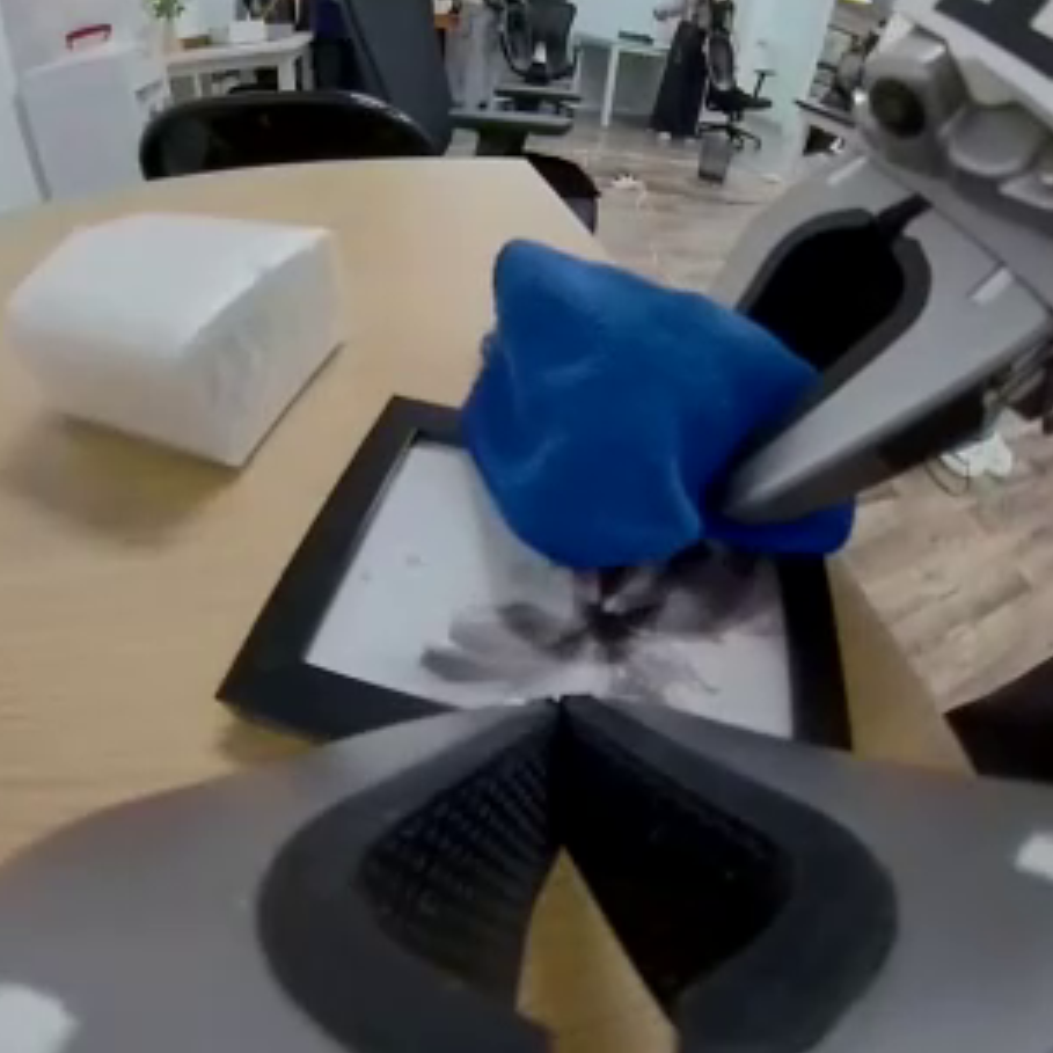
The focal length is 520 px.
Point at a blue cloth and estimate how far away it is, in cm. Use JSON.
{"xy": [620, 401], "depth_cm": 12.2}
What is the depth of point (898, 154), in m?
0.120
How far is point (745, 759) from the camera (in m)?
0.080
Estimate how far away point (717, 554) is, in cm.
15.3
